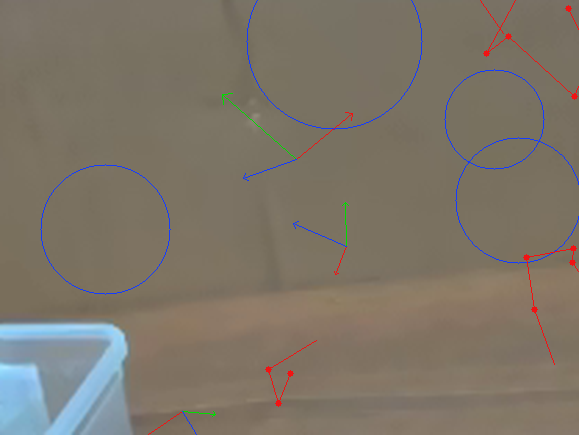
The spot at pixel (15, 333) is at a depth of 39.3 cm.
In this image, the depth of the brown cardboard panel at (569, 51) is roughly 56.3 cm.
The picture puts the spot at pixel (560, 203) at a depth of 59.6 cm.
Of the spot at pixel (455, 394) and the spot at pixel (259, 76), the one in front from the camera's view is the spot at pixel (455, 394).
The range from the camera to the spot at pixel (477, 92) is 57.8 cm.
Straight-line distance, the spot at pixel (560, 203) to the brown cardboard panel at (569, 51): 9.8 cm.
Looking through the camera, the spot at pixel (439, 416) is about 45.9 cm away.
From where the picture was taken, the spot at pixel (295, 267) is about 63.5 cm away.
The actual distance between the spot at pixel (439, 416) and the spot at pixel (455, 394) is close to 2.1 cm.
